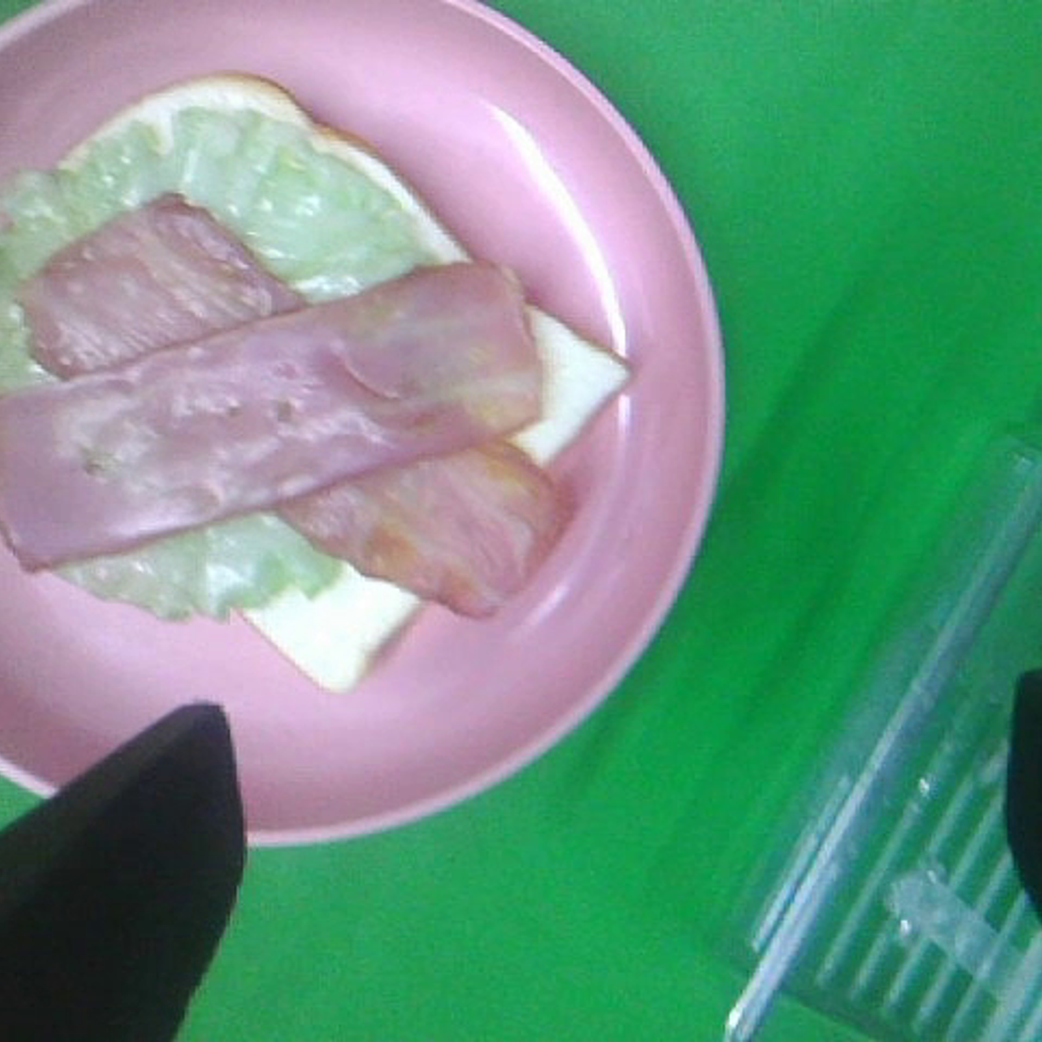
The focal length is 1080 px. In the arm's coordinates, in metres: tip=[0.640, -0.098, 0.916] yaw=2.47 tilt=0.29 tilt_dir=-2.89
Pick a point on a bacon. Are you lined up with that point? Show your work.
Bacon: pixel (239, 422)
Spot straight below the gripper: (487, 526)
Error right in the image ~ -0.057 m
Error up in the image ~ 0.025 m
Image right, in the arm's axes = (cos(yaw), sin(yaw)) = (cos(2.47), sin(2.47)) = (-0.783, 0.622)
Image up, in the arm's axes = (-sin(yaw), cos(yaw)) = (-0.622, -0.783)
Move = error right * image right + error up * image up = -0.057 * (-0.783, 0.622) + 0.025 * (-0.622, -0.783) = (0.029, -0.055) m
New position = tip + move = (0.640, -0.098) + (0.029, -0.055) = (0.669, -0.153) m
Distance to move = sqrt(0.029**2 + (-0.055)**2) = 0.062 m
Lined up (within 0.02 m)? 0.062 >= 0.02, so no
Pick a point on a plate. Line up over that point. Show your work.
Plate: pixel (40, 674)
Spot straight below the gripper: (487, 526)
Error right in the image ~ -0.104 m
Error up in the image ~ -0.036 m
Image right, in the arm's axes = (cos(yaw), sin(yaw)) = (cos(2.47), sin(2.47)) = (-0.783, 0.622)
Image up, in the arm's axes = (-sin(yaw), cos(yaw)) = (-0.622, -0.783)
Move = error right * image right + error up * image up = -0.104 * (-0.783, 0.622) + (-0.036) * (-0.622, -0.783) = (0.104, -0.036) m
New position = tip + move = (0.640, -0.098) + (0.104, -0.036) = (0.744, -0.134) m
Distance to move = sqrt(0.104**2 + (-0.036)**2) = 0.110 m
Already lined up (within 0.02 m)? 0.110 >= 0.02, so no
